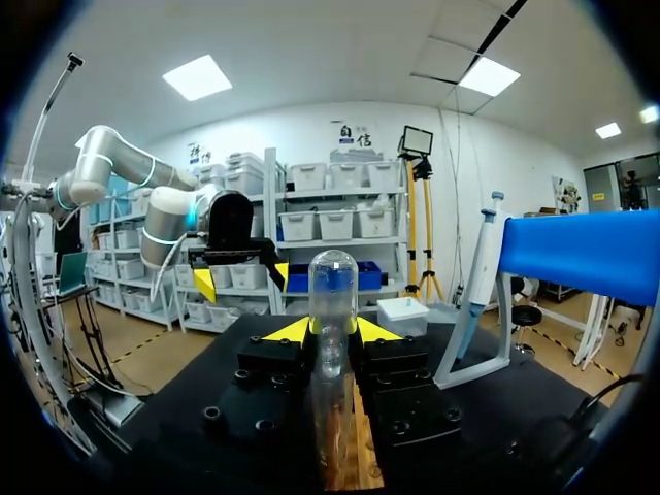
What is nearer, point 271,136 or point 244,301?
point 244,301

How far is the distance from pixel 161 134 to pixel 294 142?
2.21 m

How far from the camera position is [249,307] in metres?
1.95

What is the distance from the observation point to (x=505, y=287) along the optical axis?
0.824 feet

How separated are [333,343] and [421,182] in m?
2.41

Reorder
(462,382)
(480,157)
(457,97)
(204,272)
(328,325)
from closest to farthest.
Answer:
(328,325)
(204,272)
(462,382)
(457,97)
(480,157)

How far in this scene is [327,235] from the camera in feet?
5.67

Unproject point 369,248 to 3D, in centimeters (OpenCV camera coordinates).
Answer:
(37.7, 7.5, 231.8)

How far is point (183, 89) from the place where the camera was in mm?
1439

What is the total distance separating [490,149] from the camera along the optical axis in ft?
7.43

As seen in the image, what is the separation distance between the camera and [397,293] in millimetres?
2113

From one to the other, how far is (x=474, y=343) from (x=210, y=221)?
1.838 feet

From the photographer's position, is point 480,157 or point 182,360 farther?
point 480,157

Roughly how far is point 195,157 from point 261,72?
4.722 ft

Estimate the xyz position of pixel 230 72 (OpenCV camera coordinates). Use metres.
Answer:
(-1.041, -1.684, 1.501)

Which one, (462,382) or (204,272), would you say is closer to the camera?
(204,272)

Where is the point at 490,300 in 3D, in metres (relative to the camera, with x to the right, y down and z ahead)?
(2.040, 0.781, 2.236)

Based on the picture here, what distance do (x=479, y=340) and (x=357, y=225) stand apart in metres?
1.48

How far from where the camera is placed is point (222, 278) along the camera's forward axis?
72.01 inches

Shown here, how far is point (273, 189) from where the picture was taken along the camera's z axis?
177.3cm

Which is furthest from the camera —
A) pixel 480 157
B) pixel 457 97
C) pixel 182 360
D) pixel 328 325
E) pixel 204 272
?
pixel 480 157

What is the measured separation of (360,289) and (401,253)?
2.453 ft

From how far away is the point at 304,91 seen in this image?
2034 millimetres
